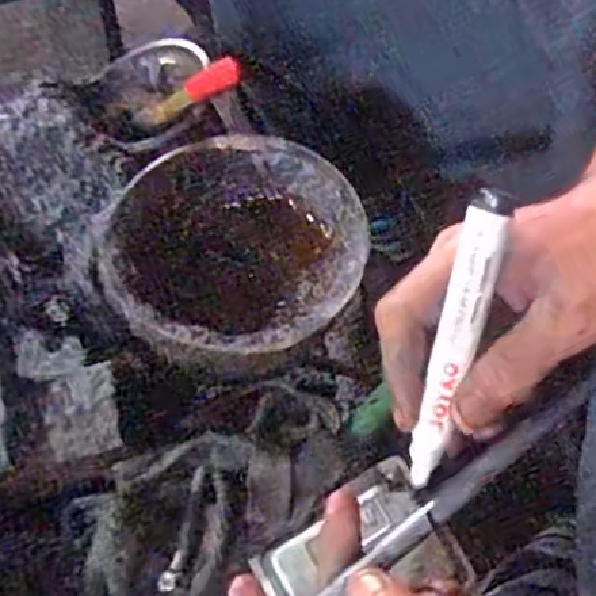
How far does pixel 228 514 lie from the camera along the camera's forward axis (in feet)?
1.188

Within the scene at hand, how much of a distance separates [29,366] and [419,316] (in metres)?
0.178

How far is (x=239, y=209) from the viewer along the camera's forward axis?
418 millimetres

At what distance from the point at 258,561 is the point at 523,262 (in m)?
0.189

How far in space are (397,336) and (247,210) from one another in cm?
15.3

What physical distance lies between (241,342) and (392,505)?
0.104m

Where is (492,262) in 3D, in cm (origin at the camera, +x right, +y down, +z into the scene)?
(7.2, -1.3, 27.1)

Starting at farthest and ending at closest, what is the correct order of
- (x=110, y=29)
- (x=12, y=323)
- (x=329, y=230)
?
(x=110, y=29) > (x=329, y=230) > (x=12, y=323)

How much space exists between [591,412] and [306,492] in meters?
0.147

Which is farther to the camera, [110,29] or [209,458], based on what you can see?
[110,29]

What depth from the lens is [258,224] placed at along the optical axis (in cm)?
41.7

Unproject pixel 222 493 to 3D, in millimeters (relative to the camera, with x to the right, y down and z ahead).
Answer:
(-32, 89, 366)

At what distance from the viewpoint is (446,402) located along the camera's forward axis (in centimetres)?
29.2

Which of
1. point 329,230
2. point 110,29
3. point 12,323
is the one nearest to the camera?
point 12,323

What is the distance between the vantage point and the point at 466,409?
28.5cm

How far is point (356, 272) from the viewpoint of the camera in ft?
1.257

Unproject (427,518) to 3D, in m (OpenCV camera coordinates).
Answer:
(0.053, 0.088, 0.307)

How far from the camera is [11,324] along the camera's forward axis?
362 millimetres

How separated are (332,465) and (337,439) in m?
0.014

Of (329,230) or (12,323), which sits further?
(329,230)

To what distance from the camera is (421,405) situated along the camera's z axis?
296 mm

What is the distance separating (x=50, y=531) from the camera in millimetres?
360
